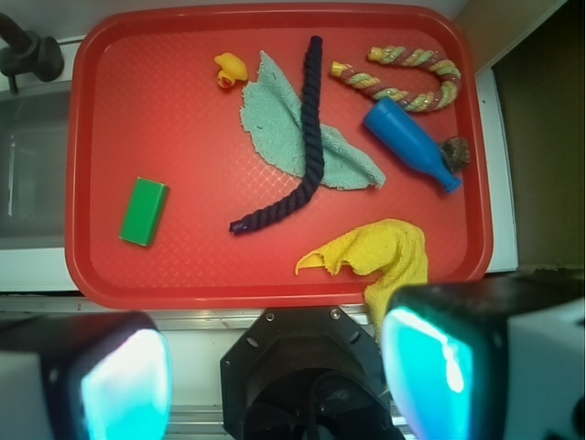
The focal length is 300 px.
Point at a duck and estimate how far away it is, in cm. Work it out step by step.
Pixel: (231, 69)
Opposite edges: (225, 53), (235, 84)
Span in the image = sqrt((235 - 225)^2 + (84 - 53)^2) = 33 px
True span ≈ 3.3 cm
Depth = focal length * true span / span in the image = 300 * 3.3 / 33 = 30.0 cm
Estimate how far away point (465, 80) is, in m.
0.311
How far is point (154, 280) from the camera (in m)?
0.309
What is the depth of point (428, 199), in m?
0.318
